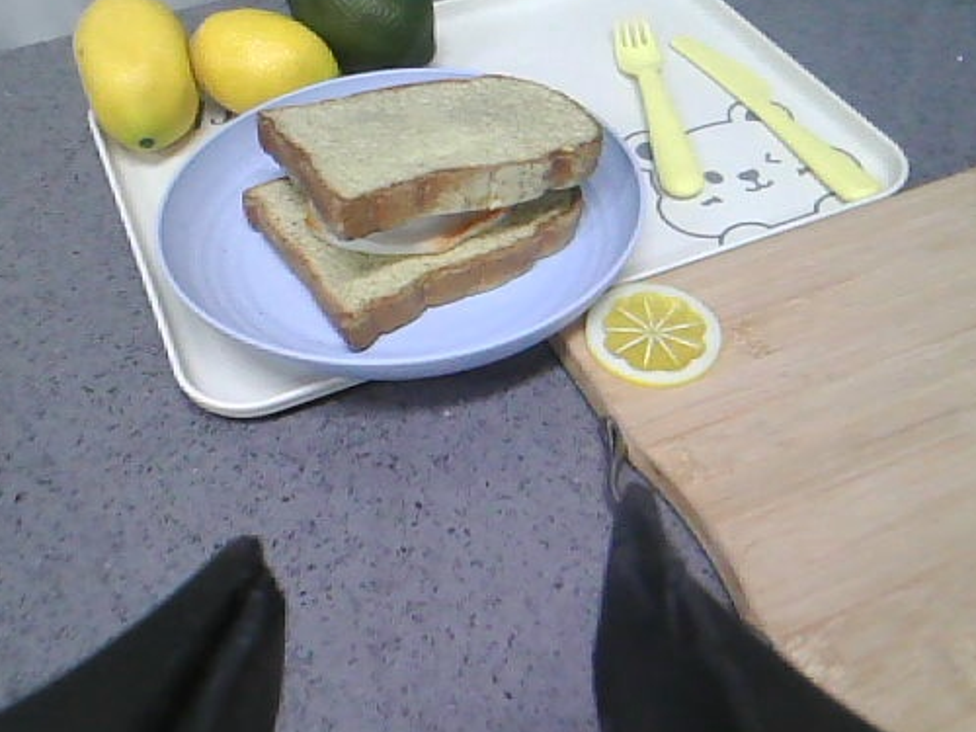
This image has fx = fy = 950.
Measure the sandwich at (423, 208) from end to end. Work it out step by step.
Actual size ≈ 14.7 cm
Edges: (265, 237), (584, 180)
Size in the image = sqrt((584 - 265)^2 + (237 - 180)^2) = 324 px
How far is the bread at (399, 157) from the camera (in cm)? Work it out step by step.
Actual size ≈ 13.9 cm
Edges: (292, 177), (595, 121)
Size in the image = sqrt((595 - 292)^2 + (177 - 121)^2) = 308 px
Depth = focal length * actual size / size in the image = 950 * 13.9 / 308 = 42.9 cm
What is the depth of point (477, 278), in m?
0.420
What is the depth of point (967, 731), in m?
0.303
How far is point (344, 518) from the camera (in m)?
0.378
